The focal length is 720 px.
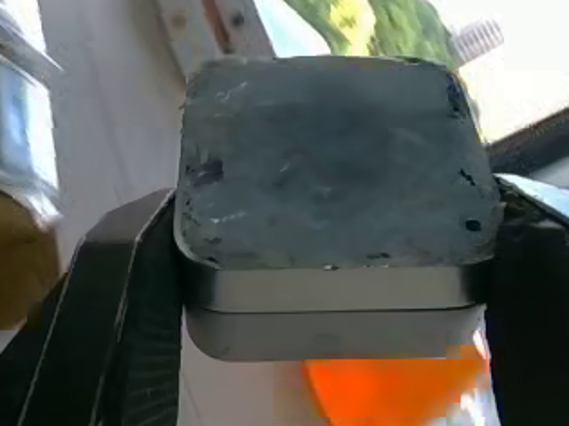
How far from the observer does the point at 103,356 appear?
64 mm

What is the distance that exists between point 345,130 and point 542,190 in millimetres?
27

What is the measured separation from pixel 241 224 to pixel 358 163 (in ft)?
0.06

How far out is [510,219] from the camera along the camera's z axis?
90 millimetres

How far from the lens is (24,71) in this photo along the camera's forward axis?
0.19 metres

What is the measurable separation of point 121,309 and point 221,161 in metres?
0.03

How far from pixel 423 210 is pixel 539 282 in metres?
0.02

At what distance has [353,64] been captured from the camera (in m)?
0.11

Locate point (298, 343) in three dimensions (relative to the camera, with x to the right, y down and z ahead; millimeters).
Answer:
(2, 18, 100)

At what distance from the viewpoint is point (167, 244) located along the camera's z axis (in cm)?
8.8

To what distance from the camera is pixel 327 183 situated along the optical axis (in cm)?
9.5

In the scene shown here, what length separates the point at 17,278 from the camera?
171 mm

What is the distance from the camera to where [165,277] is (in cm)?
8.5

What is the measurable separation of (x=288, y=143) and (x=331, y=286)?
2.2 centimetres

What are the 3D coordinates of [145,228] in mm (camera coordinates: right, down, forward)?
(-16, 2, 83)

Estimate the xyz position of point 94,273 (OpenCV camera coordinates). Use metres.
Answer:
(-0.019, 0.006, 0.074)

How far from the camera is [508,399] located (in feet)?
0.29
